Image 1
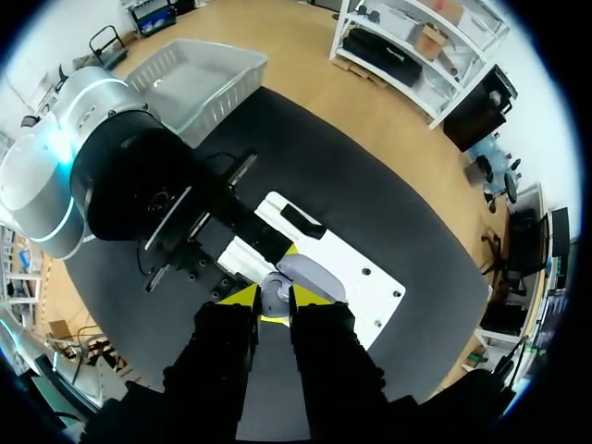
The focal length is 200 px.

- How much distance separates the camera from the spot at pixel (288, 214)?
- 278 mm
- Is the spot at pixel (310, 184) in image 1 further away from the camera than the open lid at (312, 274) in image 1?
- yep
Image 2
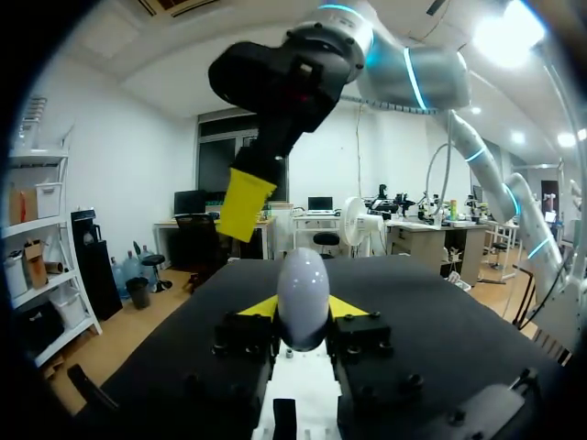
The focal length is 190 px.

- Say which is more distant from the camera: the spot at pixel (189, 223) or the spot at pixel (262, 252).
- the spot at pixel (262, 252)
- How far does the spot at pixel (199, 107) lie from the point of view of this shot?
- 2302 mm
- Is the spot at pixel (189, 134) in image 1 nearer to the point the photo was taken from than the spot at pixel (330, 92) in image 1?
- yep
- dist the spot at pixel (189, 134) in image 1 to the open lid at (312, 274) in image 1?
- 288 mm
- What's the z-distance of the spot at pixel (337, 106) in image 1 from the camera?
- 1245 mm
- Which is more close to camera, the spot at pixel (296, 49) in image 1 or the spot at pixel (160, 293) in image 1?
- the spot at pixel (160, 293) in image 1
